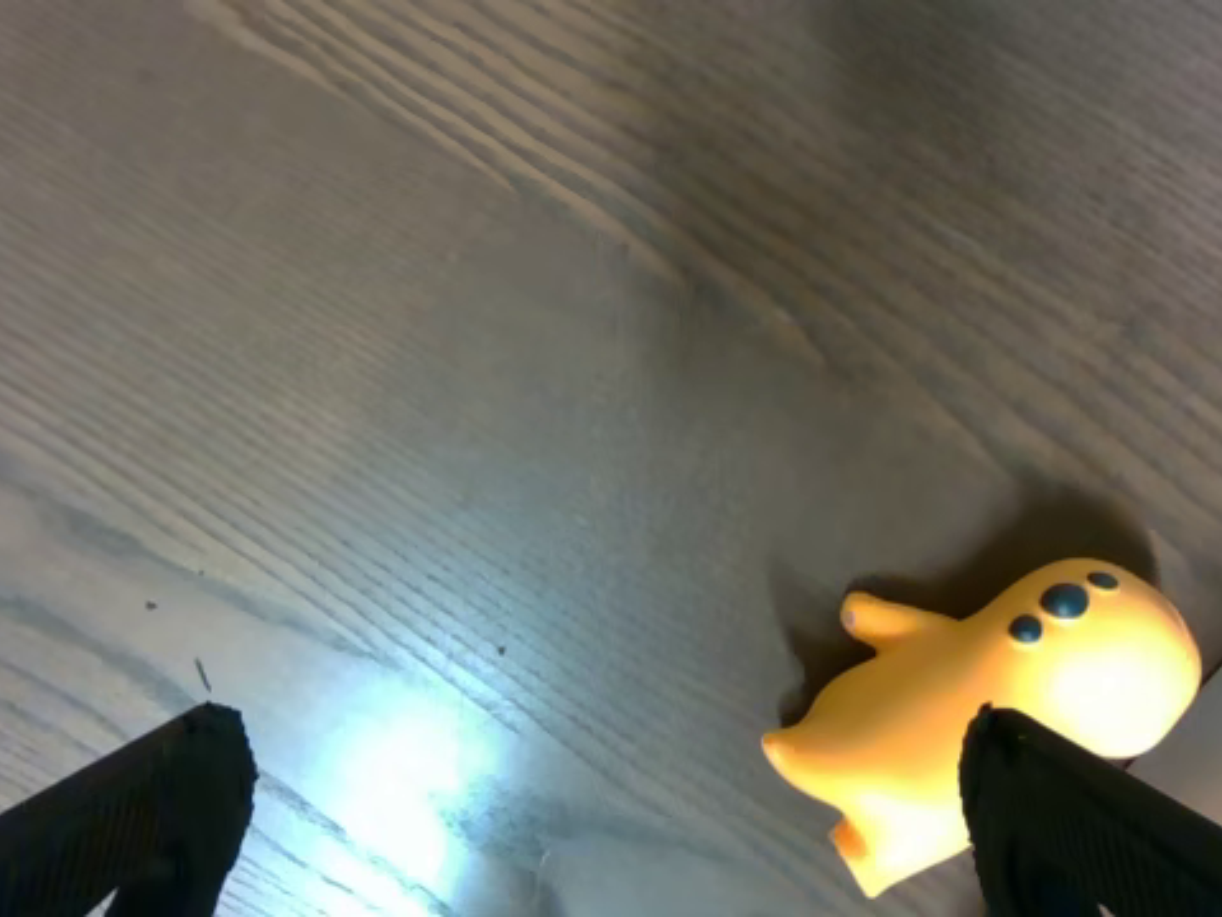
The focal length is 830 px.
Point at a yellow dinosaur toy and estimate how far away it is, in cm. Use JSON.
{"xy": [1075, 653], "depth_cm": 25.6}
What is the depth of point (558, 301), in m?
0.318
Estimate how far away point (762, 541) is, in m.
0.318
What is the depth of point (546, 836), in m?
0.320
